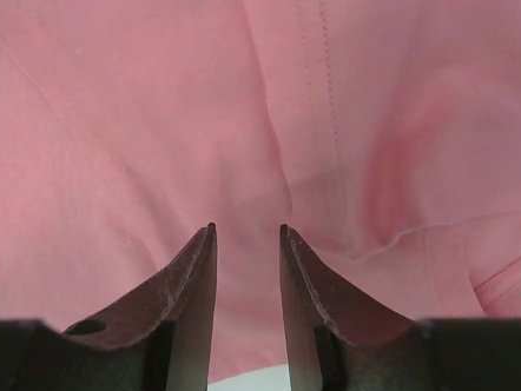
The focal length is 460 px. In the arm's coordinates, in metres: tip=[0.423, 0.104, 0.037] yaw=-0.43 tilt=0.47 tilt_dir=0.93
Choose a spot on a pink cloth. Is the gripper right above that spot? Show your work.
Pink cloth: at (389, 75)
Spot straight below the gripper: (239, 209)
Error right in the picture ≈ 0.051 m
Error up in the picture ≈ 0.049 m
Picture right, in the arm's axes = (cos(yaw), sin(yaw)) = (cos(-0.43), sin(-0.43)) = (0.909, -0.417)
Picture up, in the arm's axes = (-sin(yaw), cos(yaw)) = (0.417, 0.909)
Move = error right × picture right + error up × picture up = 0.051 × (0.909, -0.417) + 0.049 × (0.417, 0.909) = (0.067, 0.023) m
New position = tip + move = (0.423, 0.104) + (0.067, 0.023) = (0.490, 0.127) m
Distance to move = √(0.067² + 0.023²) = 0.071 m
Lined up (within 0.02 m)? 0.071 ≥ 0.02, so no
